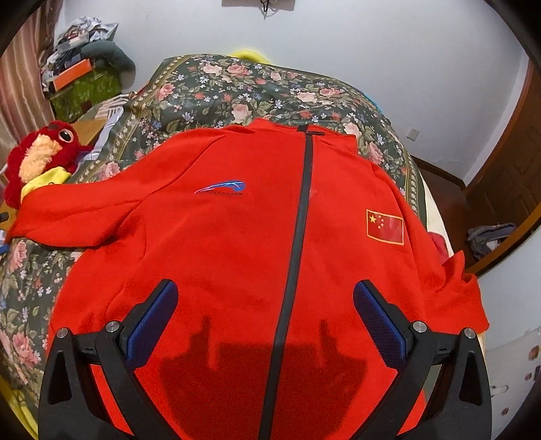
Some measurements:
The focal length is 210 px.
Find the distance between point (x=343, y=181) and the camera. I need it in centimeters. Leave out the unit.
25.6
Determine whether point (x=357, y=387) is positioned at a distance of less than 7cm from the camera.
nope
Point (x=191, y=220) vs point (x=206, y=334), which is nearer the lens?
point (x=206, y=334)
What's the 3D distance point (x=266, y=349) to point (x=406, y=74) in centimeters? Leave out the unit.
154.5
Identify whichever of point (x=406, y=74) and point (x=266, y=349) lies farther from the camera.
point (x=406, y=74)
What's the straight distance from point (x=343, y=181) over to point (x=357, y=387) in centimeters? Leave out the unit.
24.3
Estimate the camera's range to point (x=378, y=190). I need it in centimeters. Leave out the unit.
25.9
